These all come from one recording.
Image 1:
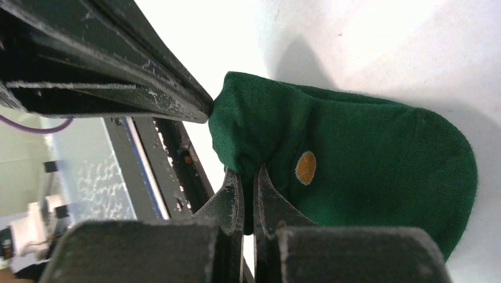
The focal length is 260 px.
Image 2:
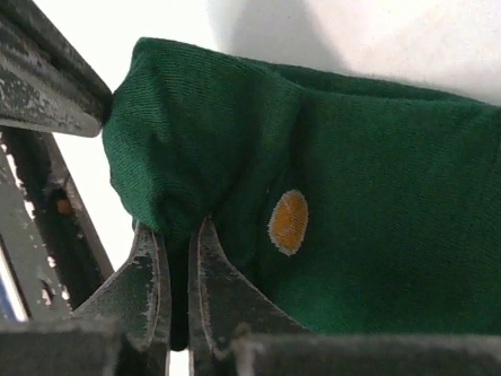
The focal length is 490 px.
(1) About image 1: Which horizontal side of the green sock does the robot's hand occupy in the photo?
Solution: left
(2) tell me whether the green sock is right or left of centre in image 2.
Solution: right
